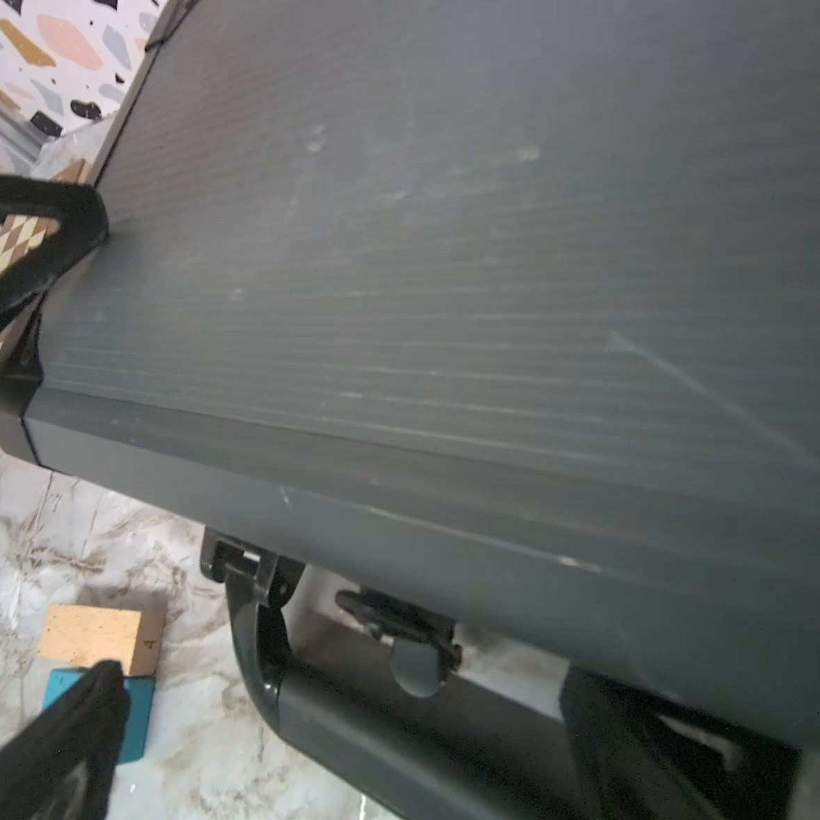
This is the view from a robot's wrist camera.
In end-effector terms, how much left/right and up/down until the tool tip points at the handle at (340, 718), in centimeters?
0.3 centimetres left and 5.8 centimetres down, then it's aligned.

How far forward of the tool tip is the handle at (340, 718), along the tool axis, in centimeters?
Around 3.1 centimetres forward.

